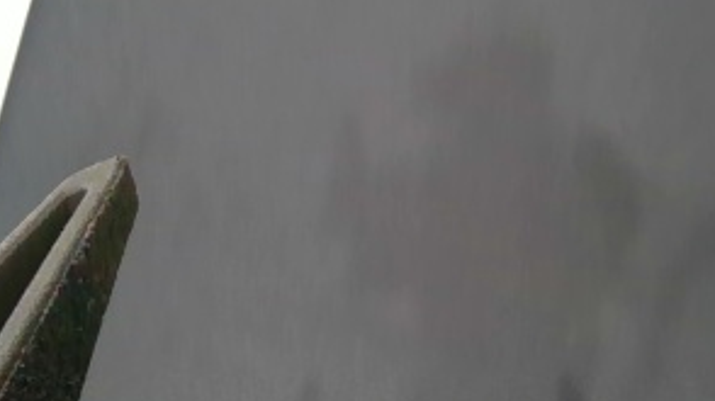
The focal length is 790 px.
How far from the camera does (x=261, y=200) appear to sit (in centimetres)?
35.2

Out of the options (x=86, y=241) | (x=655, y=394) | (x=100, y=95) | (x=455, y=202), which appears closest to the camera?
(x=86, y=241)

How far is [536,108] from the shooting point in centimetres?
34.9

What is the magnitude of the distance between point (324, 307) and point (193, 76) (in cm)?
12.6

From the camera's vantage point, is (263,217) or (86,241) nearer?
(86,241)

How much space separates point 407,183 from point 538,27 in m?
0.095

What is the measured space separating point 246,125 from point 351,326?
0.104 meters

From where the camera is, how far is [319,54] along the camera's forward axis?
0.368m

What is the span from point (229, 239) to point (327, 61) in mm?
93

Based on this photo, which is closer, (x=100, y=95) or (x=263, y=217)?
(x=263, y=217)

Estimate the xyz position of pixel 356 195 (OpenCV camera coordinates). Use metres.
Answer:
(0.000, -0.002, 0.348)

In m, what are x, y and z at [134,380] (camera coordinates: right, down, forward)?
(-0.094, 0.077, 0.336)

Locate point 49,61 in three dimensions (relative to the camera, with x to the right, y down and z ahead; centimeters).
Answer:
(-14.7, -6.6, 38.2)

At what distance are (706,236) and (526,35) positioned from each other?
118mm

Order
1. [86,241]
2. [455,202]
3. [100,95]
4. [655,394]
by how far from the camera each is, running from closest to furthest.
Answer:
[86,241], [655,394], [455,202], [100,95]

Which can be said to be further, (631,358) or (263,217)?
(263,217)

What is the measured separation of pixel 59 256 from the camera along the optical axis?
99mm

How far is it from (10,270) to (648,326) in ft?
0.910

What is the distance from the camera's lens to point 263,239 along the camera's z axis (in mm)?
347

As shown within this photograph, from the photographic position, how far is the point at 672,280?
1.058 ft

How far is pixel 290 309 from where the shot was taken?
1.107 feet

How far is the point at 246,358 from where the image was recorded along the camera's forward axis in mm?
333

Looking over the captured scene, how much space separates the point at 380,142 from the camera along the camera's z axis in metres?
0.353
